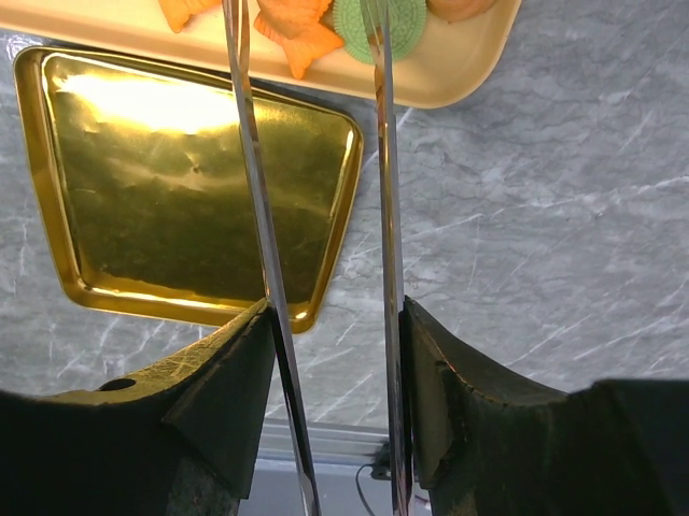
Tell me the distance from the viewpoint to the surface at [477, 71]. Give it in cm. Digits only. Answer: 21.5
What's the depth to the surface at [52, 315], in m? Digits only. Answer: 0.318
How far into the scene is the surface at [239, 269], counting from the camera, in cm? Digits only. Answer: 29.7
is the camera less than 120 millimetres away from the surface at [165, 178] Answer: no
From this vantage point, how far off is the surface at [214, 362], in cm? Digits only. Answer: 8.8
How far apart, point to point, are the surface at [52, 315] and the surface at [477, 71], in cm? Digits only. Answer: 34.0
